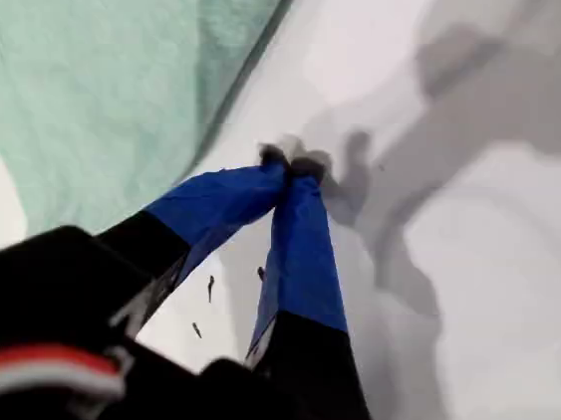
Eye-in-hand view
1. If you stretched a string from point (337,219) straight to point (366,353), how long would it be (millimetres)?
54 millimetres
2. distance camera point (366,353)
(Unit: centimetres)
19.2 centimetres
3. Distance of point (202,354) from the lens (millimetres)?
235 millimetres
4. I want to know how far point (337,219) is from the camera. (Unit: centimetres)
19.1 centimetres
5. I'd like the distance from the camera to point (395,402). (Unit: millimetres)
187 millimetres
